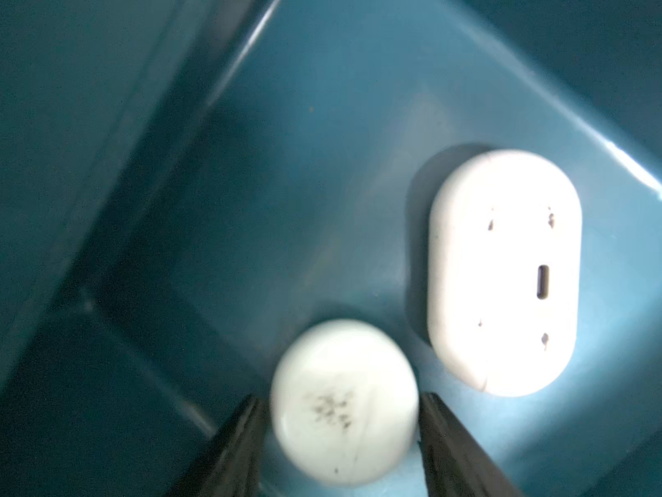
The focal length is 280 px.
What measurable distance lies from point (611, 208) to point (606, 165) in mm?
14

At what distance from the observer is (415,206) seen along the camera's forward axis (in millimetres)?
103

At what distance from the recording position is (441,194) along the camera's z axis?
86mm

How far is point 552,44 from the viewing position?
0.261 ft

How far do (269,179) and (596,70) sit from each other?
0.353 ft

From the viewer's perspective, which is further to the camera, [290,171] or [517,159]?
[290,171]

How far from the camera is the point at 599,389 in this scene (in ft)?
0.309

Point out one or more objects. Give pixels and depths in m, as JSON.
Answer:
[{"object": "round-looking white earphone case", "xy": [344, 399], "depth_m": 0.085}]

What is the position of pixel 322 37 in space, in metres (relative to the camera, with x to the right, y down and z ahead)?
(-0.003, -0.075, 0.105)

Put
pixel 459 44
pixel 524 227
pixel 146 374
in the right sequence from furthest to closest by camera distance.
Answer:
1. pixel 146 374
2. pixel 459 44
3. pixel 524 227

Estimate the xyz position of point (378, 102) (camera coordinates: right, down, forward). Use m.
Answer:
(0.018, -0.051, 0.104)

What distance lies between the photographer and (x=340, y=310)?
11.0 cm

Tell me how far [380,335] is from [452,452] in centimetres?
3.4

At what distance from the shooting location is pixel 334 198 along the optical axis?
0.109 metres

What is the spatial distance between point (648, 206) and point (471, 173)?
66mm

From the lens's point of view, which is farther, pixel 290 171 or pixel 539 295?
pixel 290 171

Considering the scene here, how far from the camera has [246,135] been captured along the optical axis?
0.366 feet

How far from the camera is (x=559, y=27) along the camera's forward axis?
0.244ft
